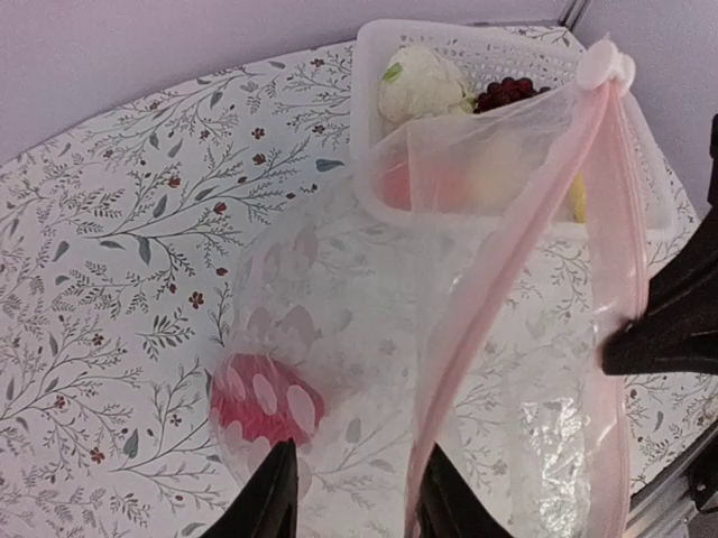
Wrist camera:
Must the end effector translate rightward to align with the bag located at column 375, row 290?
Yes
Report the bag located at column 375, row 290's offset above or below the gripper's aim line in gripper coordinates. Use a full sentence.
The TCP, moving up or down in gripper coordinates to center on the bag located at column 375, row 290, needs to go 9.6 centimeters down.
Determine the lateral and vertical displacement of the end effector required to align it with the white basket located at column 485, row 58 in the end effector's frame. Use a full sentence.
To line the gripper up with the white basket located at column 485, row 58 in its own frame, it should move 15.0 centimeters right and 13.8 centimeters up.
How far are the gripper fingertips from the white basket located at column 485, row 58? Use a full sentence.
The straight-line distance between the gripper tips and the white basket is 44.1 centimeters.
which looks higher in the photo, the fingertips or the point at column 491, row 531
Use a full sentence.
In the photo, the fingertips appear higher than the point at column 491, row 531.
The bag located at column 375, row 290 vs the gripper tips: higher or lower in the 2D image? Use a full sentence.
The bag located at column 375, row 290 is higher in the 2D image.
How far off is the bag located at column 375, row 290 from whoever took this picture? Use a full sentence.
The estimated depth of the bag located at column 375, row 290 from the camera is 37.2 centimeters.
